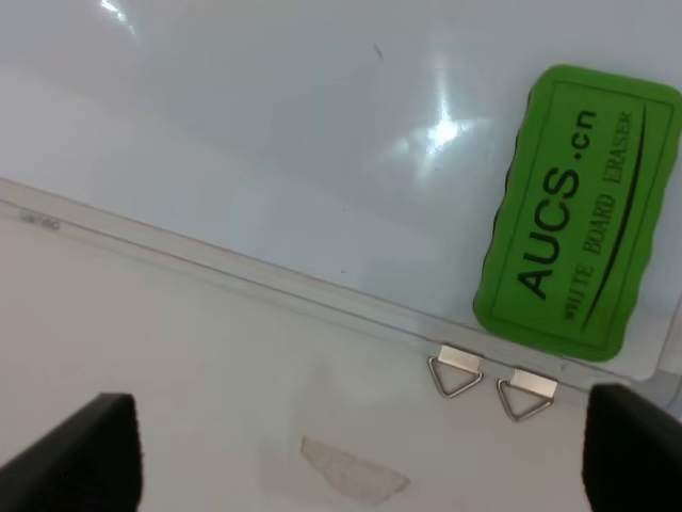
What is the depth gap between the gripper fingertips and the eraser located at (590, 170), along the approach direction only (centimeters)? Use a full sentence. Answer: The along-axis distance from the fingertips to the eraser located at (590, 170) works out to 15.4 cm.
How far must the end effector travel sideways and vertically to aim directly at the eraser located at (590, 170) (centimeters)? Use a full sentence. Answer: Lining the jaws up with the eraser located at (590, 170) requires a translation of 10.2 cm right and 0.5 cm up.
